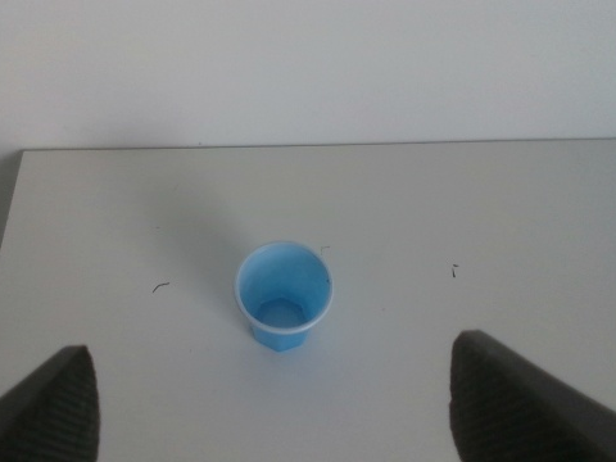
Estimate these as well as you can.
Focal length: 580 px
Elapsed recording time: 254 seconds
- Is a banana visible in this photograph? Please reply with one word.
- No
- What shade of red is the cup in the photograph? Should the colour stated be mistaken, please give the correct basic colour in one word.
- Blue
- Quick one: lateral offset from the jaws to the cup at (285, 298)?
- Right: 1.7 cm
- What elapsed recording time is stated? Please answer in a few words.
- 254 seconds
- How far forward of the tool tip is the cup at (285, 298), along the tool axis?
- 33.0 cm
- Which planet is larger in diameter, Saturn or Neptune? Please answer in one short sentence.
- Saturn is larger in diameter than Neptune.
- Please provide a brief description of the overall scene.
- A single light blue cup stands on a plain, pale grey surface bearing a few small dark marks. A pale, plain area lies beyond the far edge of the surface. Dark, blurred shapes, apparently parts of the gripper, intrude at the lower left and lower right.
